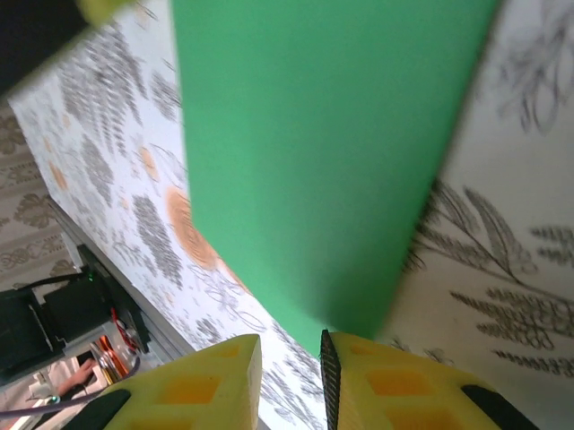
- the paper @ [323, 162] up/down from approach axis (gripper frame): up 1.9 in
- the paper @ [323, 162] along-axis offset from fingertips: 0.4 in
